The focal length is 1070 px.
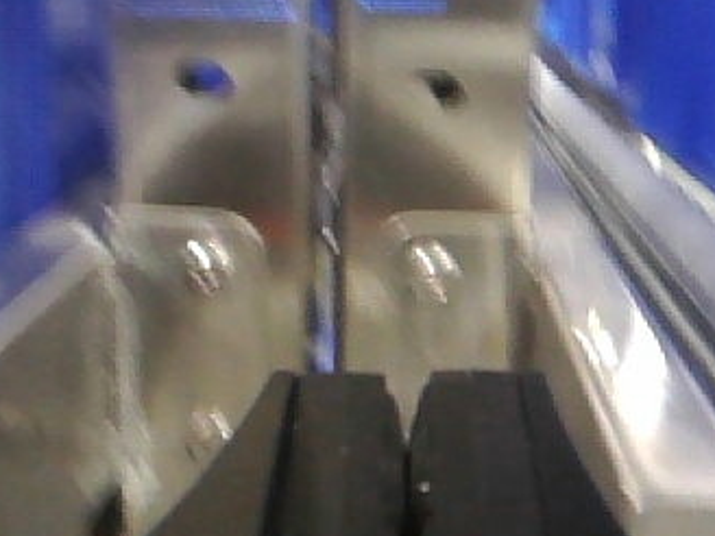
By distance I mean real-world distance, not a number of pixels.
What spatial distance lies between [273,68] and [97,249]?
2.53 inches

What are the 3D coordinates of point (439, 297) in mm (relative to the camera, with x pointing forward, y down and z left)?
(289, 8, -22)

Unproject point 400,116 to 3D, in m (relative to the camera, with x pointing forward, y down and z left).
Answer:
(0.269, -0.038, -0.011)

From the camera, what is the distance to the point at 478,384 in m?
0.104

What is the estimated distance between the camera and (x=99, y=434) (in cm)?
28.0

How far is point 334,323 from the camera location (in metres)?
0.290

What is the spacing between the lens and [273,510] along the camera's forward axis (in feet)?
0.286

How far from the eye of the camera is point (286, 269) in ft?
0.924

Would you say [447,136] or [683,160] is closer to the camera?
[447,136]

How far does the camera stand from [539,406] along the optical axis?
10.2 centimetres

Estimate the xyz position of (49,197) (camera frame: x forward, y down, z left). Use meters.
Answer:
(0.308, -0.020, 0.087)

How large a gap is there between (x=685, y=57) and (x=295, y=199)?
10.81 inches

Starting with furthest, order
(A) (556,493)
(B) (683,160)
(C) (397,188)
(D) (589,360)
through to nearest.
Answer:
(B) (683,160) > (C) (397,188) > (D) (589,360) > (A) (556,493)

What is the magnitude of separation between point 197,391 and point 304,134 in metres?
0.075

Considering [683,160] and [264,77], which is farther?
[683,160]

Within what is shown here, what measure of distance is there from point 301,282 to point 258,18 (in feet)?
0.233

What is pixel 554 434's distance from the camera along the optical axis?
9.8 cm

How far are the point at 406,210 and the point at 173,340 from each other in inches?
2.74

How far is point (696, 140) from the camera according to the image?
1.533 feet

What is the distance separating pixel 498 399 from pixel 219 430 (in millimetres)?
195

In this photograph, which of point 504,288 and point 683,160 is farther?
point 683,160

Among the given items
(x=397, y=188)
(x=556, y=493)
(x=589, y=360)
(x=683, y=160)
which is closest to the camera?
(x=556, y=493)

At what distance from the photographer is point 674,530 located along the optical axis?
18.0cm
